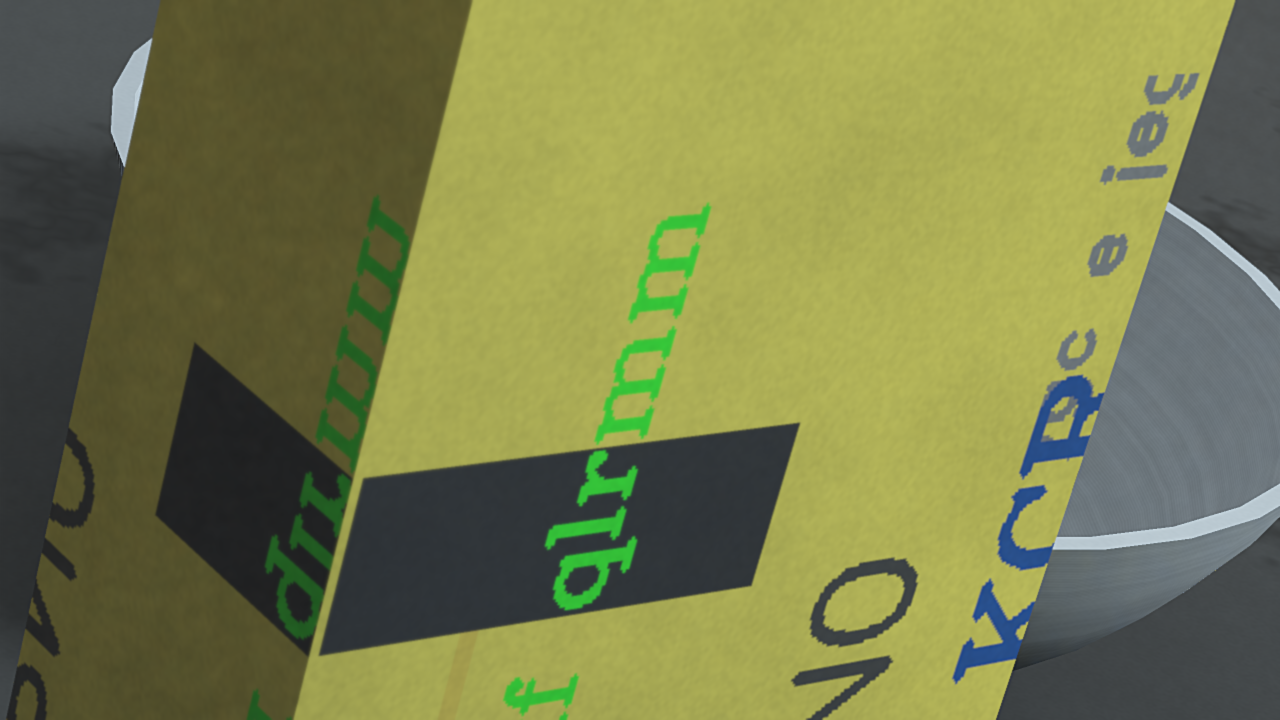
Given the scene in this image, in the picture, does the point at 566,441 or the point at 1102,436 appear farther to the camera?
the point at 1102,436

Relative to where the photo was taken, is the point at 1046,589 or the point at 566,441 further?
the point at 1046,589

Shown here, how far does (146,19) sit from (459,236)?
16.18 inches

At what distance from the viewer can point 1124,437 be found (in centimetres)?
57.8

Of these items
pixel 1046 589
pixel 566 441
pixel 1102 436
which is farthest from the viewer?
pixel 1102 436

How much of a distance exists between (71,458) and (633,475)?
49mm

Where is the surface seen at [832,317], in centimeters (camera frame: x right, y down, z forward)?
(1.6, -0.4, 33.1)

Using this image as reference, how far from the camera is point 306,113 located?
30.6cm

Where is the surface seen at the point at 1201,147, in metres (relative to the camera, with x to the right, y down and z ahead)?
(0.111, -0.042, 0.782)

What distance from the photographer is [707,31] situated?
306 mm

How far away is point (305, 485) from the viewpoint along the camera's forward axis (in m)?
0.31

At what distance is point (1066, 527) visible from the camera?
22.40 inches

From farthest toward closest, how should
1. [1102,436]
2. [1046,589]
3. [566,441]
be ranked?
[1102,436], [1046,589], [566,441]

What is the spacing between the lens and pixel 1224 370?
1.875ft

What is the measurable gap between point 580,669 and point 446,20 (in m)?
0.07

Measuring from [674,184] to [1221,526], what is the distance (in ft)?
0.65

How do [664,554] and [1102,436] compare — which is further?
[1102,436]

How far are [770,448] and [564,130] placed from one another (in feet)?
0.15

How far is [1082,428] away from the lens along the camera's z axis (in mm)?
361

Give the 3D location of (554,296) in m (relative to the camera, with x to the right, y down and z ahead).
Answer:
(-0.007, -0.005, 0.309)

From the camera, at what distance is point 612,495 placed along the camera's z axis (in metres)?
0.33

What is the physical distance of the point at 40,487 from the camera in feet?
1.75

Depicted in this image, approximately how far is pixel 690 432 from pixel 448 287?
0.111 feet
